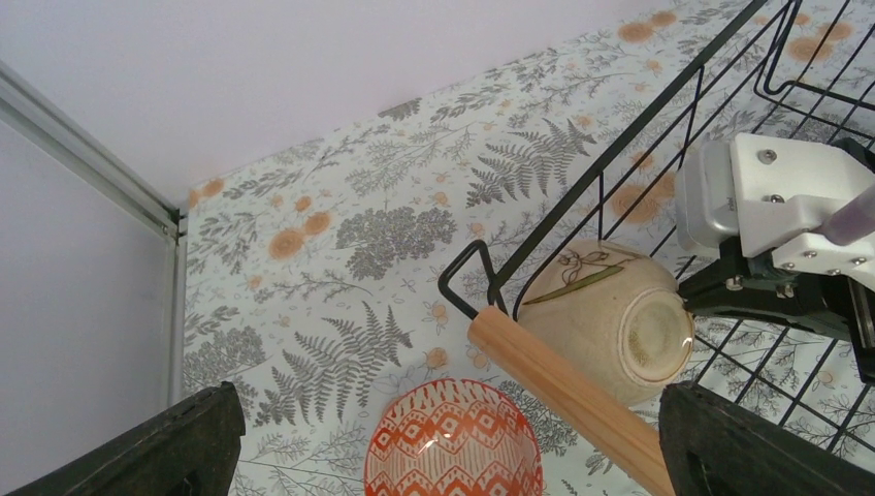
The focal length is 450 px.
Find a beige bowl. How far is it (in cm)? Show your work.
Position in the image: (603, 310)
Edges: (550, 263), (683, 367)
Size in the image = √((683 − 550)² + (367 − 263)²) = 169 px
Actual size ≈ 10.1 cm
Distance from the camera = focal length × actual size ÷ size in the image = 450 × 10.1 ÷ 169 = 26.9 cm
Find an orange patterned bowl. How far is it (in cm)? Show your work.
Position in the image: (454, 443)
Edges: (373, 437), (535, 437)
Size in the image = 535 − 373 = 162 px
Actual size ≈ 11.1 cm
Distance from the camera = focal length × actual size ÷ size in the image = 450 × 11.1 ÷ 162 = 30.8 cm
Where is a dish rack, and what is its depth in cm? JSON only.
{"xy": [797, 98], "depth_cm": 44.9}
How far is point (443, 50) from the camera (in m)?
0.534
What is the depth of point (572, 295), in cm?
28.1
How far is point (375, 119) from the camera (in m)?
0.571
